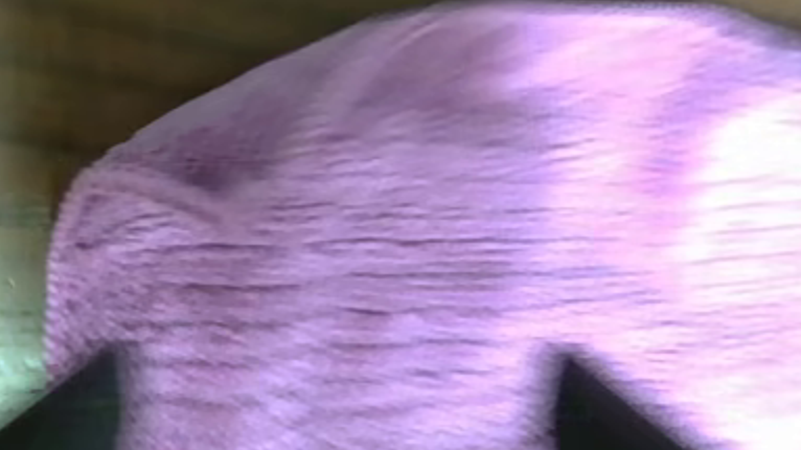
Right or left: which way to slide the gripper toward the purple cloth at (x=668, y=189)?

Right

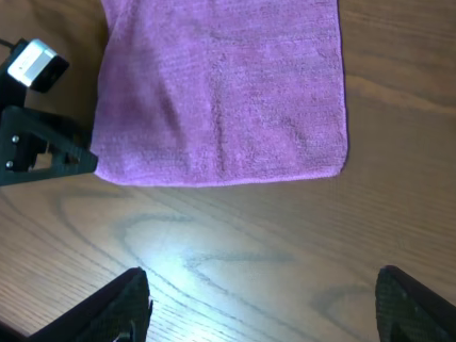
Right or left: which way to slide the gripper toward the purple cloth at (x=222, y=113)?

Left

